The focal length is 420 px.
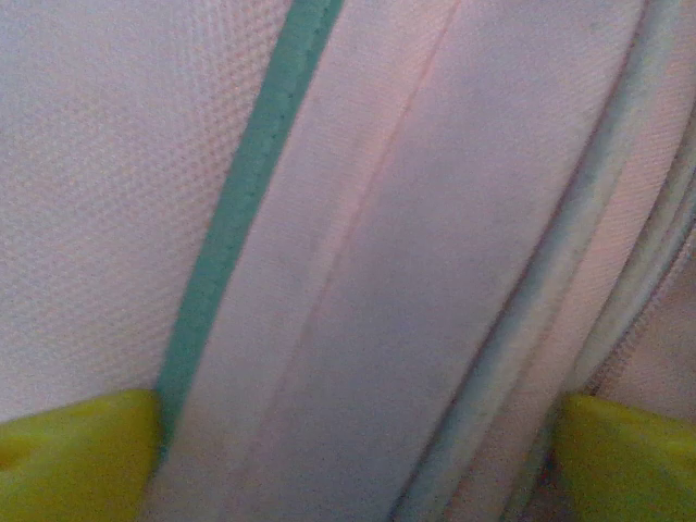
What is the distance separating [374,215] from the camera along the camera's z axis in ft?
0.270

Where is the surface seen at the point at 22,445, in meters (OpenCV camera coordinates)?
(-0.048, 0.027, 0.062)

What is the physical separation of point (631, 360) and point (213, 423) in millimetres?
92

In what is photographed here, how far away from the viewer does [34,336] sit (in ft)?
0.265

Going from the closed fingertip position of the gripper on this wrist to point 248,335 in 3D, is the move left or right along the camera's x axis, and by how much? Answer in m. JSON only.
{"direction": "left", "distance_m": 0.021}

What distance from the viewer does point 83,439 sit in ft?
0.213

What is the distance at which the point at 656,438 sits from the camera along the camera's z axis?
0.226ft

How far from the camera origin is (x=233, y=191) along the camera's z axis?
3.14 inches

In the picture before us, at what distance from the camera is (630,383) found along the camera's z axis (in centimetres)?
9.4

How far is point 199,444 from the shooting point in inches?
3.32

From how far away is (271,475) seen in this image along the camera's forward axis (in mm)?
84

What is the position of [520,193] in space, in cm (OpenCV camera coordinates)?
(3.3, -1.3, 8.1)

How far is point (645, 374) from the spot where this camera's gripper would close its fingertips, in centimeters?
6.6

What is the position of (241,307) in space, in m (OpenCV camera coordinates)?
(-0.020, 0.009, 0.082)

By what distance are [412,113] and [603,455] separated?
0.072m

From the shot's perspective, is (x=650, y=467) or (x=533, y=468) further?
(x=533, y=468)

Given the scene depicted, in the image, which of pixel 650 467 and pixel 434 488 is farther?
pixel 434 488

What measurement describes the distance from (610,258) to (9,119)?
11.8 cm

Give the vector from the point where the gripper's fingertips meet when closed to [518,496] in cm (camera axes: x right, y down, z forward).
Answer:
(3.7, 1.8, 0.0)

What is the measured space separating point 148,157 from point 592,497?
105 millimetres

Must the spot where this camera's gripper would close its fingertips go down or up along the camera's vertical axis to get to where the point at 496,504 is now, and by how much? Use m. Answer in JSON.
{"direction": "down", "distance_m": 0.019}

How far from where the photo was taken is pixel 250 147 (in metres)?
0.079

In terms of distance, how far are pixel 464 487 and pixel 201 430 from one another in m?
0.057

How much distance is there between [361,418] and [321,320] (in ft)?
0.070
